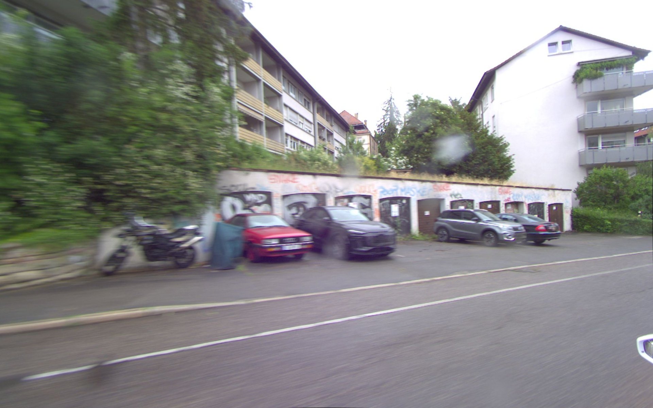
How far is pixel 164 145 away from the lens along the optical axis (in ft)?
28.2

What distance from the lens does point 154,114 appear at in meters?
8.45

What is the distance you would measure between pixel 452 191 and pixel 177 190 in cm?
1528

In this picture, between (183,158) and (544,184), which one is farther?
(544,184)

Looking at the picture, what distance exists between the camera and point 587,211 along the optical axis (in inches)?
980

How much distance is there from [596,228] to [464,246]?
17.8 metres

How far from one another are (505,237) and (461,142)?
1241 cm

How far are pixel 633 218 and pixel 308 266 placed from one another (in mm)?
25276

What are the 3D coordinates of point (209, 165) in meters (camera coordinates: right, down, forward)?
(-3.55, -1.17, 9.93)

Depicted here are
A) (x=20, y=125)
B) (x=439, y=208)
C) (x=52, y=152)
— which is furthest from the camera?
(x=439, y=208)

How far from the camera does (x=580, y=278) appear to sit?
25.6ft

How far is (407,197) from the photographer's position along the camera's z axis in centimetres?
1765

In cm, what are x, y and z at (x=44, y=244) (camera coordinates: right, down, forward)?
(-548, 71, 644)

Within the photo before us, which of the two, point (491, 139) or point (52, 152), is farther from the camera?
point (491, 139)

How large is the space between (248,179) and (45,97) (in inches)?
266

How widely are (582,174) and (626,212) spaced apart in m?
6.68

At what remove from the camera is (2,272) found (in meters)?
5.84

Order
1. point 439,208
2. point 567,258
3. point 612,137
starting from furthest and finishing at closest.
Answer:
1. point 612,137
2. point 439,208
3. point 567,258

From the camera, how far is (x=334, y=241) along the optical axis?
1060 cm

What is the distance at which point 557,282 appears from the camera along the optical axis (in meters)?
7.36

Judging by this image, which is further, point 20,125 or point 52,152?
point 52,152

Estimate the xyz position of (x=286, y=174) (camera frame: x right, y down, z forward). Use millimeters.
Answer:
(-1780, -1310, 14130)

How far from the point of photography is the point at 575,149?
29.2 metres
